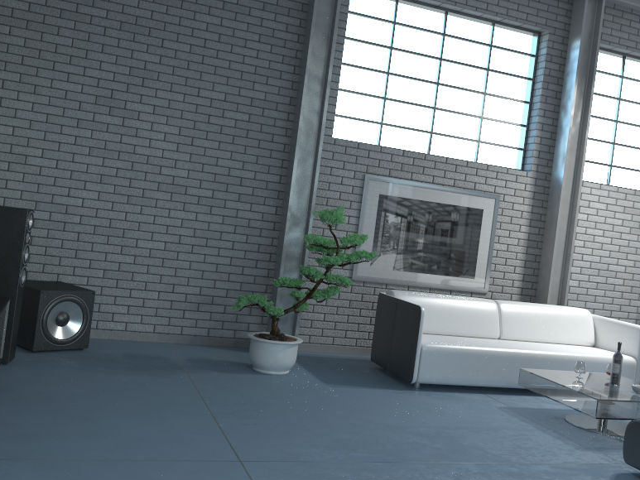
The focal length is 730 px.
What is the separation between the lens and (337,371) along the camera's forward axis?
613 cm

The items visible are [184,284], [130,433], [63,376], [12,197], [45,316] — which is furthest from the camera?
[184,284]

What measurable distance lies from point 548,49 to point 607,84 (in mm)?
983

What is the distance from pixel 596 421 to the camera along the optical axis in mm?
5363

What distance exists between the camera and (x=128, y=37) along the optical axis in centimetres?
621

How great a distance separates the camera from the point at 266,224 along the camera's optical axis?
668cm

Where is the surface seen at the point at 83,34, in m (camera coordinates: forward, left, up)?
(6.10, 1.95, 1.70)

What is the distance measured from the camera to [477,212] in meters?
7.33

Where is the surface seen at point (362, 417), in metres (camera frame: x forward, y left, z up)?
(4.73, -0.27, -1.14)

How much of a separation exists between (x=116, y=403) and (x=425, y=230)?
3711 mm

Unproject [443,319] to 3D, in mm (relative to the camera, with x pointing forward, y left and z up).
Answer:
(6400, -1080, -691)

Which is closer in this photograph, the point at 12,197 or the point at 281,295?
the point at 12,197

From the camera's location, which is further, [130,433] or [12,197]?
[12,197]

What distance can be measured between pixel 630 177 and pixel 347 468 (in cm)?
589

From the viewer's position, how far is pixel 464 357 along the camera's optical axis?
582cm

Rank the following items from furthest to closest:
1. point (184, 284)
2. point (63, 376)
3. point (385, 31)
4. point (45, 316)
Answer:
point (385, 31)
point (184, 284)
point (45, 316)
point (63, 376)

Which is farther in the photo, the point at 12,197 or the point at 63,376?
the point at 12,197

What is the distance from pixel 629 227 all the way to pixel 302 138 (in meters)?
3.91

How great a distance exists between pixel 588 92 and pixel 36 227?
17.7 feet

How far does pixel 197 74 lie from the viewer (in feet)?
21.0

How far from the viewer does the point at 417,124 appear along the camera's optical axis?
7.30 meters

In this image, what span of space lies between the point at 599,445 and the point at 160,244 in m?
3.83

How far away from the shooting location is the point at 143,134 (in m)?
6.30
